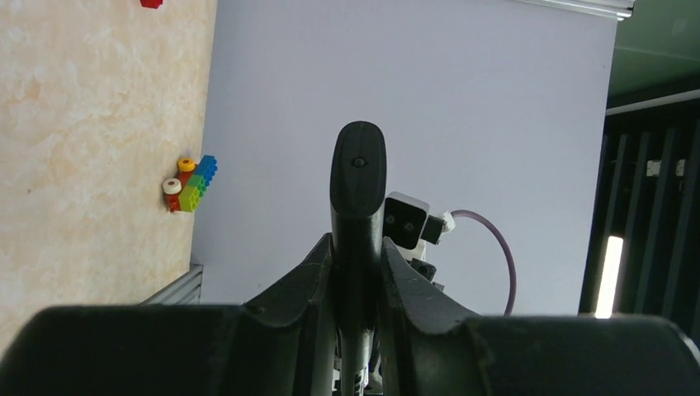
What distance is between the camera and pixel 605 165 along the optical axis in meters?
2.33

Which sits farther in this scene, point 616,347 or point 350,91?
point 350,91

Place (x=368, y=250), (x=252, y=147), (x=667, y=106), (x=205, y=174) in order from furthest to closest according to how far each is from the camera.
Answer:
1. (x=667, y=106)
2. (x=252, y=147)
3. (x=205, y=174)
4. (x=368, y=250)

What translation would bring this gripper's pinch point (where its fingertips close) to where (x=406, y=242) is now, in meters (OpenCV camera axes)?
(0.046, 0.021, 0.174)

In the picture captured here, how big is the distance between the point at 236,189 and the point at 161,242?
0.796ft

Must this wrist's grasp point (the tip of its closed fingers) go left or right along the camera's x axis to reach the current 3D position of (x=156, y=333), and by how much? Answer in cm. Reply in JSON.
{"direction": "left", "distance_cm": 1.9}

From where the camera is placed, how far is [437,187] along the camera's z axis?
0.85 m

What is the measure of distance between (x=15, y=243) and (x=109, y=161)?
0.15 meters

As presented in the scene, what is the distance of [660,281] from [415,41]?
2.00 meters

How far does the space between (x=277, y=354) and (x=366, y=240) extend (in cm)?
5.4

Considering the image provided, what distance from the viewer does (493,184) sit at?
858mm

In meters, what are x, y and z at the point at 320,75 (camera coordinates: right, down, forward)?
(-0.080, -0.281, 0.816)

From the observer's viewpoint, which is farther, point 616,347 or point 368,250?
point 368,250

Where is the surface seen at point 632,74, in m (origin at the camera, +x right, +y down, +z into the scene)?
(1.405, -0.626, 1.787)

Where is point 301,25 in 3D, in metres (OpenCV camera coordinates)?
(-0.123, -0.391, 0.807)

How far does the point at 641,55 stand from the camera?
164.2cm

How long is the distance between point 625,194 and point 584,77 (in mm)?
1744

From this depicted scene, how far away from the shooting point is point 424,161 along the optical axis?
844 mm

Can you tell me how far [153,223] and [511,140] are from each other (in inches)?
30.52

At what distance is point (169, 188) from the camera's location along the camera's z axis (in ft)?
1.90

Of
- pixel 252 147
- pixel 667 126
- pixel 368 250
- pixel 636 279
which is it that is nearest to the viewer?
pixel 368 250

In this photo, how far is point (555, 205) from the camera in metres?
0.87

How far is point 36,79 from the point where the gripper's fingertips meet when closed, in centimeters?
35.1

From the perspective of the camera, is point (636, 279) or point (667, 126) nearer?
point (667, 126)

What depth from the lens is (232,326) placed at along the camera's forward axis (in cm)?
3.8

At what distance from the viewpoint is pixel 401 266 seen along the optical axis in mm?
111

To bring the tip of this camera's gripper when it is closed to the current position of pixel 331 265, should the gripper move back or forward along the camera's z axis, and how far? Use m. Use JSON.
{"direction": "back", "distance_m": 0.034}
